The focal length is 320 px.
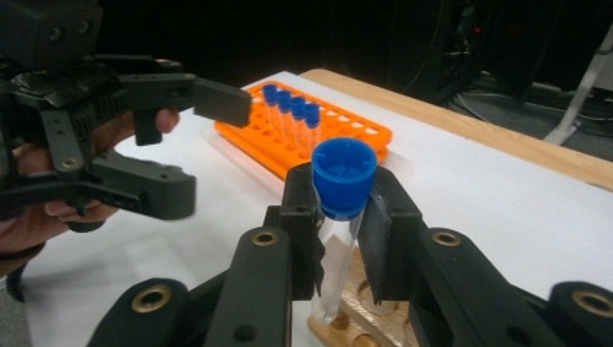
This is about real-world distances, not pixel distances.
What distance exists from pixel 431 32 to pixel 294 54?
64.8 centimetres

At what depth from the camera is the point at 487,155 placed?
0.401 metres

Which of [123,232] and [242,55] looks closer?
[123,232]

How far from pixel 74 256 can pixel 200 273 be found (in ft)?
0.458

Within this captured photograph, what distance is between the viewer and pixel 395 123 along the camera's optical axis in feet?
1.556

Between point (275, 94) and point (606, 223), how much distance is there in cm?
34.8

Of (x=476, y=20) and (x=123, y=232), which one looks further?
(x=476, y=20)

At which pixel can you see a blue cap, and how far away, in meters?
(344, 175), 0.073 meters

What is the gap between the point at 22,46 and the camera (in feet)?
0.496

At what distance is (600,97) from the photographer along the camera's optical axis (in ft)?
5.600

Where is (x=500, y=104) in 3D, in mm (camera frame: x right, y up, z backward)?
(1103, 386, -1767)

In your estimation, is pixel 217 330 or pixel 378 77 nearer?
pixel 217 330

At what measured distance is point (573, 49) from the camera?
173.0 centimetres

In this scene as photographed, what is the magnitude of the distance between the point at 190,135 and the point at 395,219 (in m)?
0.470

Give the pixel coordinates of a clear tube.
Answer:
(337, 253)

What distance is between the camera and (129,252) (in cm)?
31.6

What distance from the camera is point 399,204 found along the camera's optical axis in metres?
0.075

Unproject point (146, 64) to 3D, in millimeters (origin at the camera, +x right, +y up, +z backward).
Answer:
(-104, 71, -205)

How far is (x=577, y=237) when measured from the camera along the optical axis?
29.3 cm
